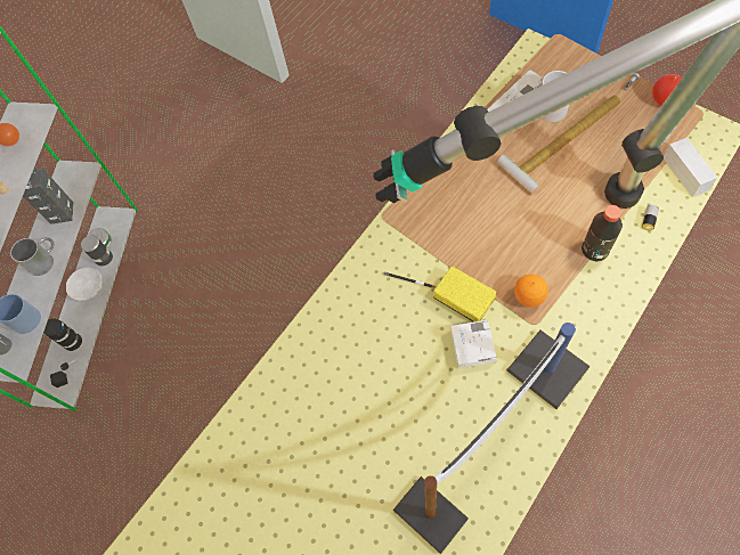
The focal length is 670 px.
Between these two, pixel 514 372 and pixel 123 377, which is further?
pixel 123 377

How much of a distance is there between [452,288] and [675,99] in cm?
53.9

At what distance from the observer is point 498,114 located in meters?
1.039

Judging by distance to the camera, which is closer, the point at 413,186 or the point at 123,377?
the point at 413,186

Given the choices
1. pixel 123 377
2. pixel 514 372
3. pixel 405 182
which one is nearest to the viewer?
pixel 405 182

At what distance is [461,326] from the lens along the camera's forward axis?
132.0 centimetres

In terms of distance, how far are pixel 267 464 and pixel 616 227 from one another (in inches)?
31.62

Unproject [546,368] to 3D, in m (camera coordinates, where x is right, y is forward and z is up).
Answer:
(0.336, 1.259, -0.173)

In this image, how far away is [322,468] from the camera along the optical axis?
1248 millimetres

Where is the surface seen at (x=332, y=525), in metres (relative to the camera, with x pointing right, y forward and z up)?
(-0.067, 1.203, -0.444)

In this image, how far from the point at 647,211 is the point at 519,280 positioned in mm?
339

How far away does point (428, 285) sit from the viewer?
138.6cm

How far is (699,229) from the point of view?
7.829 feet

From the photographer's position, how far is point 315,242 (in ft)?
8.178

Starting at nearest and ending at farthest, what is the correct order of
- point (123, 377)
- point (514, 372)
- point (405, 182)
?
point (405, 182) < point (514, 372) < point (123, 377)

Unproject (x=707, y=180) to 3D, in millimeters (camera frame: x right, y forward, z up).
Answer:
(717, 1388, 206)

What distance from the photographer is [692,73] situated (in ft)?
3.663

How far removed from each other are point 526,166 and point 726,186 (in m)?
1.406

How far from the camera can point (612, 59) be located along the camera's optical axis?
1.005m

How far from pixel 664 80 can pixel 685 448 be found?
1183 millimetres

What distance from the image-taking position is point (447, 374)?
1.306 metres

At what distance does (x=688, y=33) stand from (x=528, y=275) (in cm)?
52.3
